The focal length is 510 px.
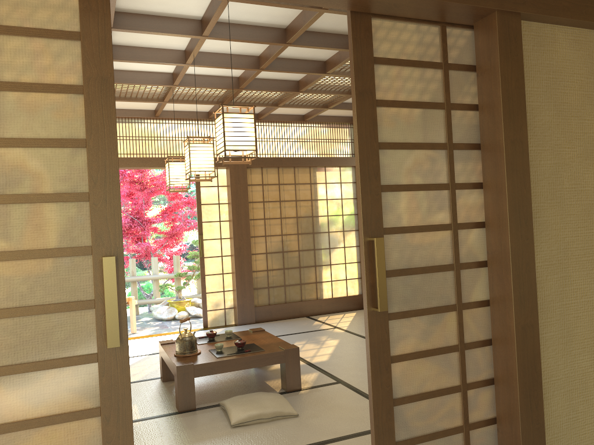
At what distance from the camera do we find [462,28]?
235cm

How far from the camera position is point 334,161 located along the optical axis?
7835 millimetres

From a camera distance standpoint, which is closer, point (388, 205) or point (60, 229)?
point (60, 229)

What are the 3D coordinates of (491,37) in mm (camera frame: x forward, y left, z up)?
(2231, -841, 804)

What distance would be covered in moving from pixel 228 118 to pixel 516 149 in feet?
5.93

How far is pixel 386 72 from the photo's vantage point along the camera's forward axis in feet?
7.18

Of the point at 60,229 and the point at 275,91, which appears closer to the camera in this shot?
the point at 60,229

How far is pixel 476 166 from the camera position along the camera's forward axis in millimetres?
2361

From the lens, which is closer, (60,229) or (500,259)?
(60,229)

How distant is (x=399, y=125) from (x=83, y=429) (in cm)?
167

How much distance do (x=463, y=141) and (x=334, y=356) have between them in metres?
3.38

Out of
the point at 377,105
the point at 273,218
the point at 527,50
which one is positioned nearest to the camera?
the point at 377,105

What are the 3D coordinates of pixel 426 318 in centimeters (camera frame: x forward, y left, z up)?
(223, -56, -42)

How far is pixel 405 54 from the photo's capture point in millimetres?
2230

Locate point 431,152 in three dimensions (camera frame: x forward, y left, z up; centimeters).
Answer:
(227, -59, 31)

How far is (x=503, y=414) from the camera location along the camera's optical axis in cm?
227

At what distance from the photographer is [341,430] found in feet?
11.0

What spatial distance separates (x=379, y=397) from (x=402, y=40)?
4.97 ft

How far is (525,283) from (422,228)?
1.63 ft

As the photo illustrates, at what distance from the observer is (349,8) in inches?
82.1

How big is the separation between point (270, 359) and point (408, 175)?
2421mm

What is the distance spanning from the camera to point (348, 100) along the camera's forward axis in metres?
6.91

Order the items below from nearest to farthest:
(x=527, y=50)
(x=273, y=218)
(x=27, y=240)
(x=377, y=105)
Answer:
(x=27, y=240), (x=377, y=105), (x=527, y=50), (x=273, y=218)
